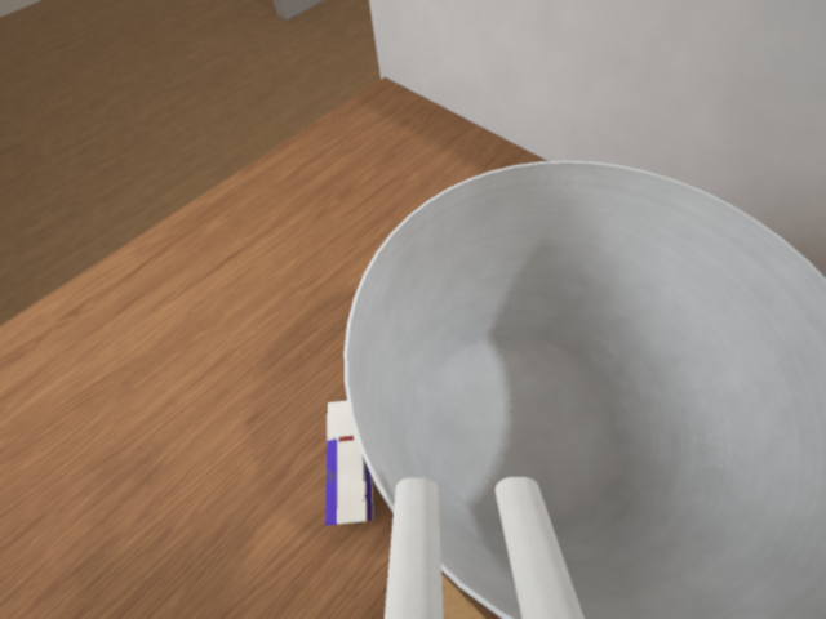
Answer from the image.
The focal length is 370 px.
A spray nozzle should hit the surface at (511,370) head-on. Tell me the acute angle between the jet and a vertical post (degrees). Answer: 0
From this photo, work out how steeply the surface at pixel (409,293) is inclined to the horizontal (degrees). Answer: 86
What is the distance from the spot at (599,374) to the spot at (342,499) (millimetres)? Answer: 262
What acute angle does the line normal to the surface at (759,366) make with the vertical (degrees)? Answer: 87
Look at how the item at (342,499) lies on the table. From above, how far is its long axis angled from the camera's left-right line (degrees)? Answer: 85
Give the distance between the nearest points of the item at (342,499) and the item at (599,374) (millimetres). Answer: 40
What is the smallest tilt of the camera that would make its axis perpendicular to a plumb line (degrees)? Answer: 61
